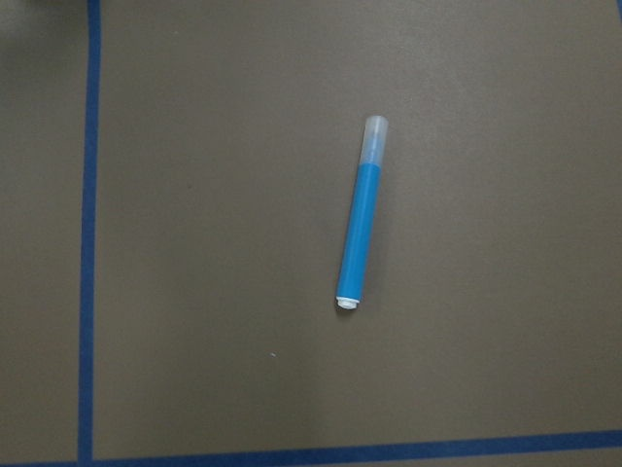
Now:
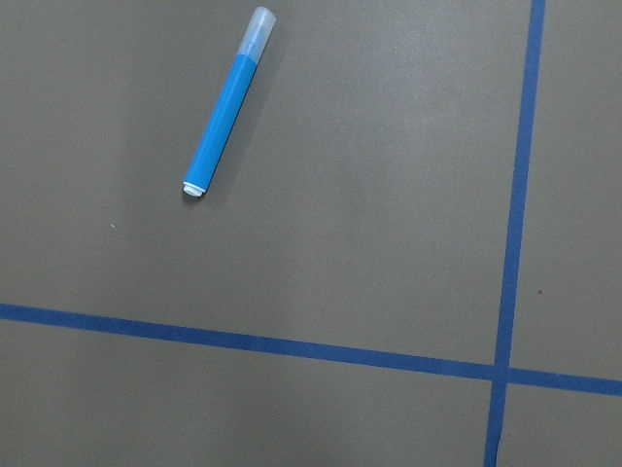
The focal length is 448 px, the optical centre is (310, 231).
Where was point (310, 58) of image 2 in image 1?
[428, 154]
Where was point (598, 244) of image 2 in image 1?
out of view
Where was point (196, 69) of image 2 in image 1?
[322, 181]
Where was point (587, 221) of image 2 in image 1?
out of view
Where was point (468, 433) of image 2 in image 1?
out of view
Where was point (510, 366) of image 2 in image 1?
out of view
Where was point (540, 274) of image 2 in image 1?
out of view
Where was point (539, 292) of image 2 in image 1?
out of view
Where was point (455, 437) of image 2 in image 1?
out of view
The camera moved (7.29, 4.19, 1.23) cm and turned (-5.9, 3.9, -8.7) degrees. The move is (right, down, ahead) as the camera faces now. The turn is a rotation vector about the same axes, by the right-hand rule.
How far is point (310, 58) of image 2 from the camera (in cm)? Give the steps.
Match in image 1: (428, 154)
Lens distortion: small
Without the rotation = (428, 154) rotated by (5.9, -3.9, 8.7) degrees = (412, 124)
Parallax in x = 412 - 310 = 102 px
Pixels from centre = 412 - 310 = 102 px
Depth = (focal length * move right - pixels from centre * move ahead) / parallax = (448 * 7.29 - 102 * 1.23) / 102 = (3265.92 - 125.46) / 102 = 3140.46 / 102 = 30.8 cm
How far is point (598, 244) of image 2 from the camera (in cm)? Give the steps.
Match in image 1: out of view, so can't triangulate
Estimated depth ~ 30.4 cm
